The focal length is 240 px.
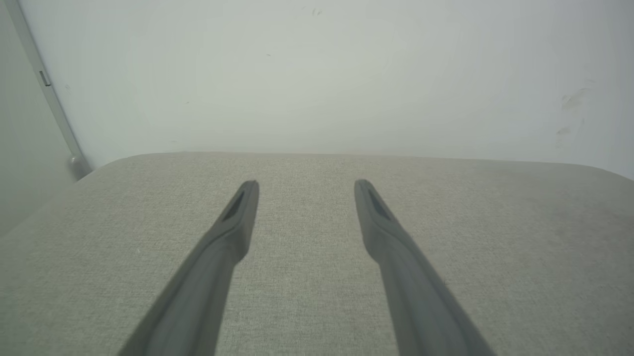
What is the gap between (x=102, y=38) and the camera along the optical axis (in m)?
0.539

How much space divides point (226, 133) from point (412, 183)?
1.659 feet

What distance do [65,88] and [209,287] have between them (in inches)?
33.23

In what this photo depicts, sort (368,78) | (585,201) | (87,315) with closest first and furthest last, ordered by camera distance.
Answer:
(87,315) < (585,201) < (368,78)

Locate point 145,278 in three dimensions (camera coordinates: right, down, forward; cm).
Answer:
(-15.7, 10.2, 22.1)

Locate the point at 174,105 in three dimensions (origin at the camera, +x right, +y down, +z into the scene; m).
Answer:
(-0.366, -0.164, 0.629)

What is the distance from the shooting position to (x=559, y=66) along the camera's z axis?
0.593m

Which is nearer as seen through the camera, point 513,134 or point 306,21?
point 306,21

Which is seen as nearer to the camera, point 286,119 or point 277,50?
point 277,50

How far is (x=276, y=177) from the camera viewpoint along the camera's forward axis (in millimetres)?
387

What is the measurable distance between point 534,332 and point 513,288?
4.1 centimetres

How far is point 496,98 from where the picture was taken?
0.634m

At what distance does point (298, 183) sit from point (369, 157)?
17.1 centimetres

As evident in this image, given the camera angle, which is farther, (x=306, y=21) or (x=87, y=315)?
(x=306, y=21)

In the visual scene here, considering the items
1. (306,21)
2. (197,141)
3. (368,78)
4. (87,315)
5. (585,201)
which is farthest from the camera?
(197,141)

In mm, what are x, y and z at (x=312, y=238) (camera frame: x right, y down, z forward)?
(-3, 78, 274)

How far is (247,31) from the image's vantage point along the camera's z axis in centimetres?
54.4

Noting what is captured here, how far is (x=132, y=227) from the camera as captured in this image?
27.8cm

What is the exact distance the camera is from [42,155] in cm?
57.9

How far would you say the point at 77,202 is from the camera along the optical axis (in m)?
0.324

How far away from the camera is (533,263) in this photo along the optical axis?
0.252 meters

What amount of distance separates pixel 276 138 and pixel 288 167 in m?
0.277

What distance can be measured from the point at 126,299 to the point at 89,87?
65.3cm
